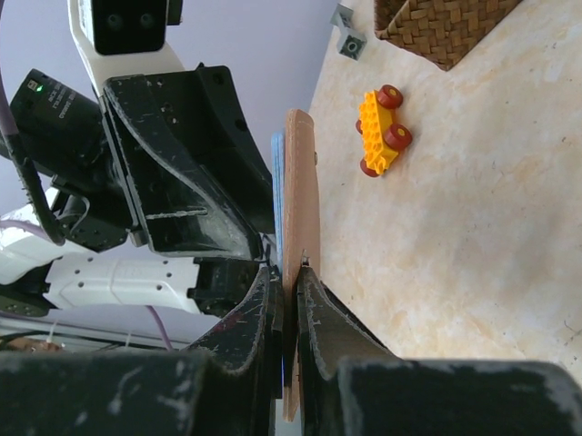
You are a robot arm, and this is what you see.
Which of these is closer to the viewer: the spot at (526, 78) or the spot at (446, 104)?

the spot at (526, 78)

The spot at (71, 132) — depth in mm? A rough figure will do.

273 millimetres

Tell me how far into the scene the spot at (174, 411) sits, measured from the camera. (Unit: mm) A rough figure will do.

31 millimetres

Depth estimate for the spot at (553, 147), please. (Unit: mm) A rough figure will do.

245 millimetres

